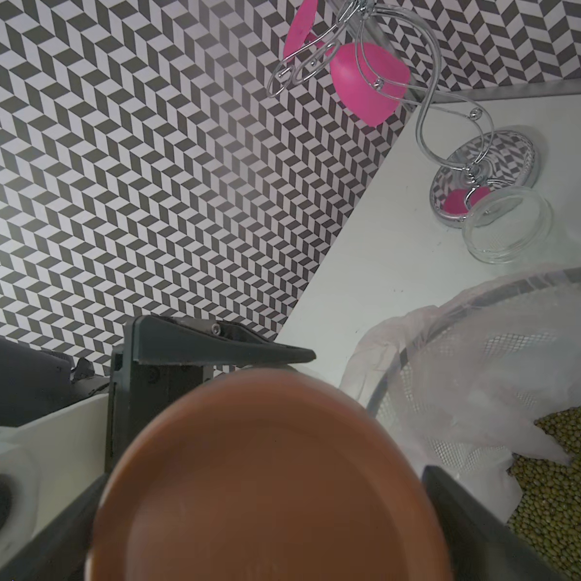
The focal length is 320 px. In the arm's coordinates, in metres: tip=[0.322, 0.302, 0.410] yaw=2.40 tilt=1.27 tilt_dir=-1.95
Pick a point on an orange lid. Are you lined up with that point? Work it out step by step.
Orange lid: pixel (263, 477)
Spot straight below the gripper: (261, 490)
Gap right in the image ≈ 0.016 m
Gap up in the image ≈ -0.001 m
Image right, in the arm's axes = (cos(yaw), sin(yaw)) = (cos(2.40), sin(2.40)) = (-0.737, 0.675)
Image up, in the arm's axes = (-sin(yaw), cos(yaw)) = (-0.675, -0.737)
Move = gap right × image right + gap up × image up = 0.016 × (-0.737, 0.675) + (-0.001) × (-0.675, -0.737) = (-0.011, 0.012) m
Goal = tip + move = (0.322, 0.302) + (-0.011, 0.012) = (0.311, 0.314) m
Length of the move = √((-0.011)² + 0.012²) = 0.016 m
Lined up (within 0.02 m)? 0.016 < 0.02, so yes
